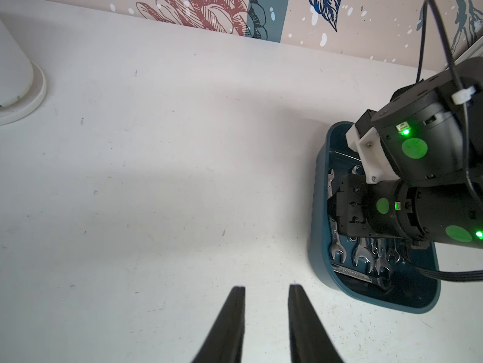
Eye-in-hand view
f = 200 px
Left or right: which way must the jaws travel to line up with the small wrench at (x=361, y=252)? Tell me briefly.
That's right.
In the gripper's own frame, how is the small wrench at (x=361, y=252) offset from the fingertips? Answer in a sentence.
Move the gripper 13.9 cm right, 14.4 cm down and 16.3 cm forward.
